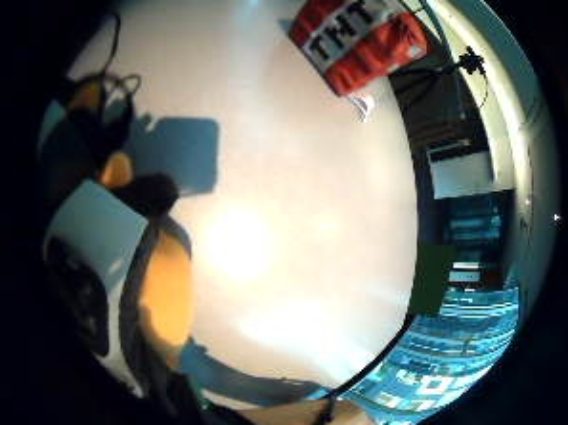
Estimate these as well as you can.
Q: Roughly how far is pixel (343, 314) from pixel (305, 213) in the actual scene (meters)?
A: Estimated: 0.11 meters.
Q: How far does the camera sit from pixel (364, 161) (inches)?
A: Approximately 5 inches.
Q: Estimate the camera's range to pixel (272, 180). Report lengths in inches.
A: Roughly 3 inches.
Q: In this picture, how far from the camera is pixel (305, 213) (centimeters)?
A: The depth is 10 centimeters.
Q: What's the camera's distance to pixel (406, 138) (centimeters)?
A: Somewhere near 21 centimeters.
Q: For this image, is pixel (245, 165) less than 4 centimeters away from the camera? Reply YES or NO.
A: NO
